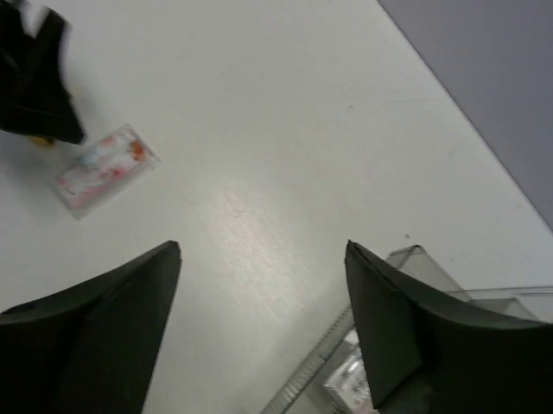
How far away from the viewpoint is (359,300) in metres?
0.126

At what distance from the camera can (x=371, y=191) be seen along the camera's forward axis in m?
0.478

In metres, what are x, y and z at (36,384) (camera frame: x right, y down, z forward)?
(-0.045, 0.032, 0.063)

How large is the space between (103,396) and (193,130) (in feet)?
1.317

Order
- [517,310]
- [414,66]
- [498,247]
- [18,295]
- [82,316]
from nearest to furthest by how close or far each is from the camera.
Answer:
[82,316]
[517,310]
[18,295]
[498,247]
[414,66]

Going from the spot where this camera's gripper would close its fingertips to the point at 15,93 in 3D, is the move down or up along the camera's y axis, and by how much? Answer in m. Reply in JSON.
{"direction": "up", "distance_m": 0.110}

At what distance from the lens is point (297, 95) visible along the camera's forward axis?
49.3cm

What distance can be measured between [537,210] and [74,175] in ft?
2.173

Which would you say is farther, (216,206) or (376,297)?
(216,206)

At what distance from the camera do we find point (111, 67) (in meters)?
0.448

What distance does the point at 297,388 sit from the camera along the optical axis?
15.45 inches

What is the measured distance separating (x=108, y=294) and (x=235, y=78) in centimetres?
44.7

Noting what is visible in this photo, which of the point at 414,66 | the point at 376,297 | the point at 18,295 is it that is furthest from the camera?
the point at 414,66

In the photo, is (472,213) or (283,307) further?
(472,213)

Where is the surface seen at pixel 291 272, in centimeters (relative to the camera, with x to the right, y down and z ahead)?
(1.9, 7.7, 42.7)

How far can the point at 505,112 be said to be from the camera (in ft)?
1.625

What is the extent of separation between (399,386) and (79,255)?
0.394 m

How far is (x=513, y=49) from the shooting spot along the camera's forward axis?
44.7cm

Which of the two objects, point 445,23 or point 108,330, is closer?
point 108,330

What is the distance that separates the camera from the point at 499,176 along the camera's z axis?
0.529m

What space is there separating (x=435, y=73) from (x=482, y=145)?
14.2 centimetres

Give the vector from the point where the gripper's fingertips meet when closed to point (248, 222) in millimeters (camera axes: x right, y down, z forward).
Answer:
(-30, -4, 283)

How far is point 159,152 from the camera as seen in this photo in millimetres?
433

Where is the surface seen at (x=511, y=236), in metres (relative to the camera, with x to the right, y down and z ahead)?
(0.356, 0.037, 0.506)

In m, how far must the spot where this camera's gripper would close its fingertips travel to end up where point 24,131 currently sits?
0.267

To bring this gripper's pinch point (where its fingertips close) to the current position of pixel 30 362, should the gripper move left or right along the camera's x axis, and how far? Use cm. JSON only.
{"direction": "left", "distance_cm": 3.7}

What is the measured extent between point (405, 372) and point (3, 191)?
1.527 feet
